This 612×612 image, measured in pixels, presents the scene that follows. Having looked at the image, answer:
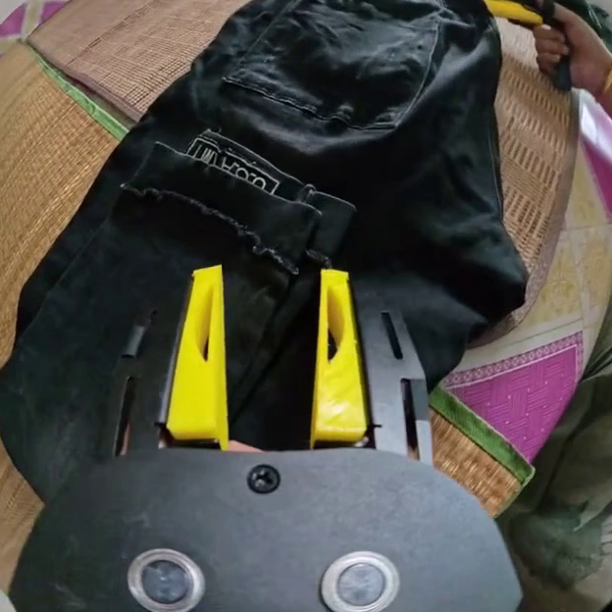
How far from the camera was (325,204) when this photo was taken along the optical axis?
7.01 inches

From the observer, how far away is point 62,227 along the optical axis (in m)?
0.202

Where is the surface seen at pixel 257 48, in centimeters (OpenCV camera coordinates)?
(-4.1, -25.9, 19.8)

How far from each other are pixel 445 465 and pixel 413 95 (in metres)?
0.276

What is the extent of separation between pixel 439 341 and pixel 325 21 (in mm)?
339

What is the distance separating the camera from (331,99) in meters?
0.190

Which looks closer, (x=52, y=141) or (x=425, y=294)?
(x=425, y=294)

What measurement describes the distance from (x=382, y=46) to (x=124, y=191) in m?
0.285

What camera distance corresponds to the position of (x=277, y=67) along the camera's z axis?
0.196 meters

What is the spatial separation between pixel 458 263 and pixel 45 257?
13.93 inches

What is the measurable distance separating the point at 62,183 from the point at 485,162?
0.430 m

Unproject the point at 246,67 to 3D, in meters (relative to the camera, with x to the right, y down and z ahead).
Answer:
(-0.051, -0.228, 0.197)

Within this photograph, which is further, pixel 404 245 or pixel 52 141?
pixel 52 141

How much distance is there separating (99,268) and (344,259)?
0.192 meters

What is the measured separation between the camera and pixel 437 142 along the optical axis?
0.573 feet

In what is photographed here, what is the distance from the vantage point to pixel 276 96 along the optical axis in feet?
0.631

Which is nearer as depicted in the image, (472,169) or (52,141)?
(472,169)

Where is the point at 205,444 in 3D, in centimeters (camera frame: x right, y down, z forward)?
(-2.5, 3.7, 6.4)

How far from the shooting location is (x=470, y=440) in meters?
0.165

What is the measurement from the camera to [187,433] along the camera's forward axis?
63 millimetres

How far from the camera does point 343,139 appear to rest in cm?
18.1
